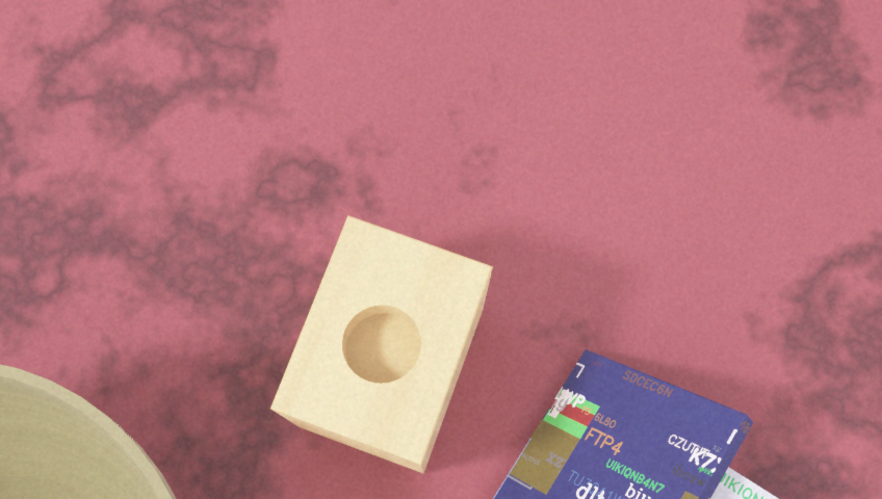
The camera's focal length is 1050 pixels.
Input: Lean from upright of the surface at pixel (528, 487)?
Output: 47 degrees.
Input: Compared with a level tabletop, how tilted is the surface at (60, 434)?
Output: 62 degrees.
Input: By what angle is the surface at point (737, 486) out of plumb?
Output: 90 degrees.
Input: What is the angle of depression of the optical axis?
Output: 76 degrees.
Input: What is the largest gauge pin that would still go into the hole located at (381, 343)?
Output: 2.4 centimeters.
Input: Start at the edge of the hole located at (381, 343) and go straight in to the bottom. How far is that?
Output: 1.4 centimeters.
